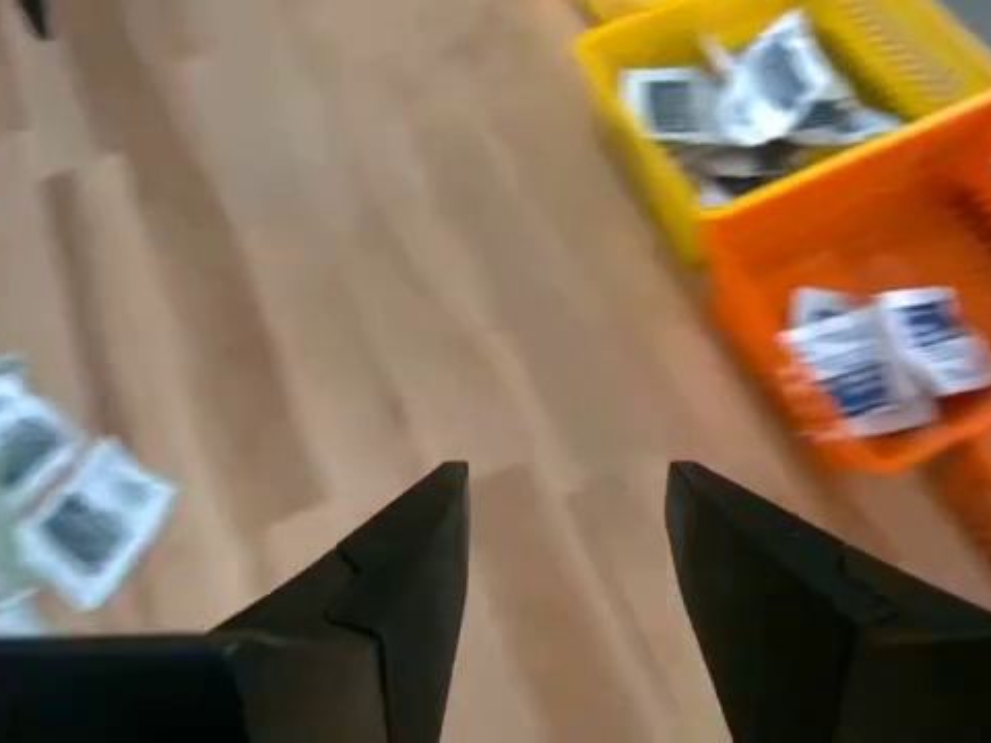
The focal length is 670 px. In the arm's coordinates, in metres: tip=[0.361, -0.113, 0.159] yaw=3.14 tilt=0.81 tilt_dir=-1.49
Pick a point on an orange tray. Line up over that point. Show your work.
Orange tray: pixel (971, 207)
Spot straight below the gripper: (573, 605)
Gap right in the image ~ 0.187 m
Gap up in the image ~ 0.169 m
Image right, in the arm's axes = (cos(yaw), sin(yaw)) = (cos(3.14), sin(3.14)) = (-1.000, 0.002)
Image up, in the arm's axes = (-sin(yaw), cos(yaw)) = (-0.002, -1.000)
Move = gap right * image right + gap up * image up = 0.187 * (-1.000, 0.002) + 0.169 * (-0.002, -1.000) = (-0.187, -0.169) m
Goal = tip + move = (0.361, -0.113) + (-0.187, -0.169) = (0.174, -0.282) m
Length of the move = sqrt((-0.187)**2 + (-0.169)**2) = 0.252 m
Lined up before the move (within 0.02 m)? 0.252 >= 0.02, so no
